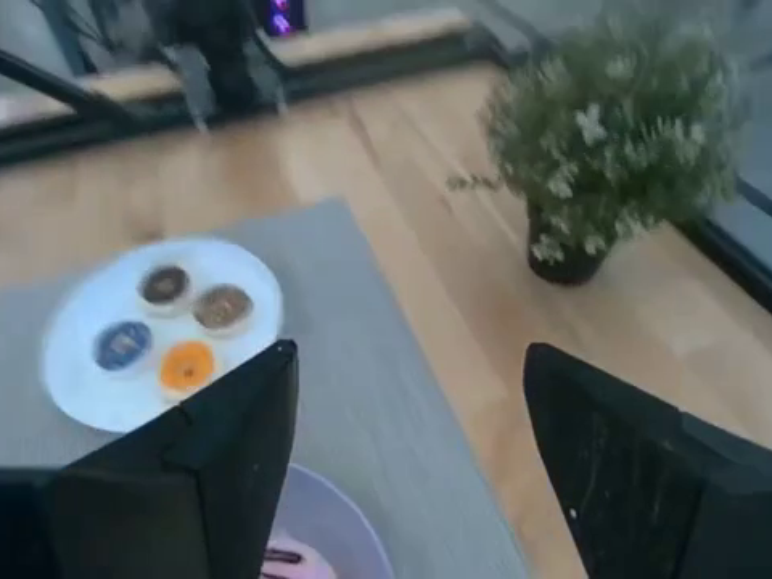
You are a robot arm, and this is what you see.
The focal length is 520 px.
1. How far left or right of the fingertips is the orange mini donut seen at column 185, row 369?
Something like 15.3 centimetres to the left.
2. Where do I need to move, side to side and up and down, to be pointing at the white plate seen at column 106, row 401?
It needs 21.7 centimetres to the left and 17.0 centimetres down.
3. What advance is still needed to bring the fingertips level with the white plate seen at column 106, row 401?
Looks like 25.8 centimetres.
4. What's the depth of the orange mini donut seen at column 185, row 369 in this frame?
I'd say 40.7 centimetres.
